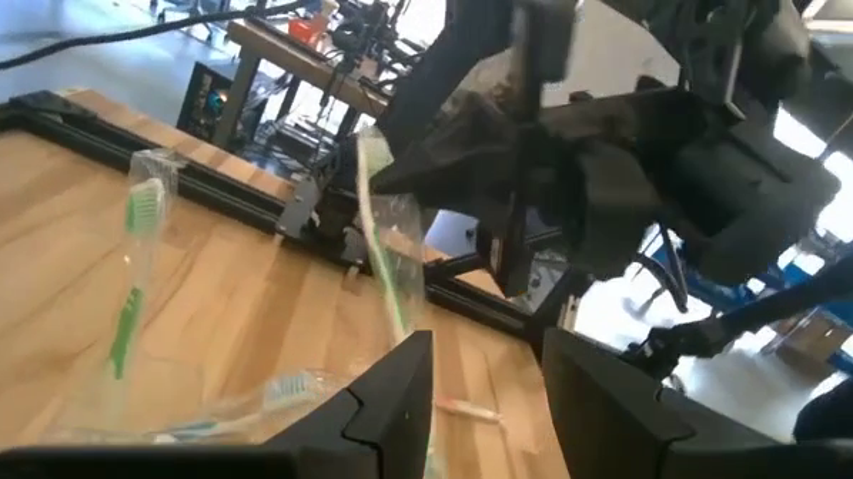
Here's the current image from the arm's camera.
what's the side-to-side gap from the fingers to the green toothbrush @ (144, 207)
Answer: 6.3 inches to the left
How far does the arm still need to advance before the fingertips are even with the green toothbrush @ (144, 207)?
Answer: Approximately 4.9 inches
